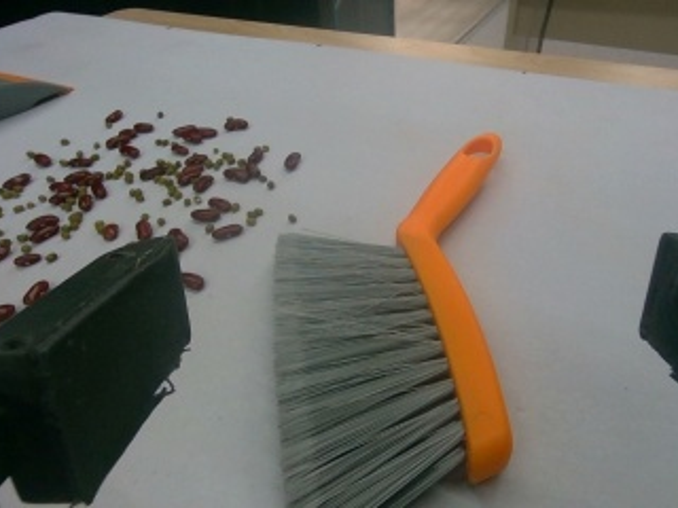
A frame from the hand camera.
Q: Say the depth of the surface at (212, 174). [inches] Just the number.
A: 11.9
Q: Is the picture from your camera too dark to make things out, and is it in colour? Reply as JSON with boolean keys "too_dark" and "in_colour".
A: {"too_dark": false, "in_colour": true}
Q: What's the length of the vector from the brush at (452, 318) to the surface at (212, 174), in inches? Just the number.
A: 7.6
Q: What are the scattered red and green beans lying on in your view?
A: A white tabletop
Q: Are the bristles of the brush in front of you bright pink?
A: No, the bristles are grey.
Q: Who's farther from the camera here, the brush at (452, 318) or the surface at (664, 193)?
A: surface at (664, 193)
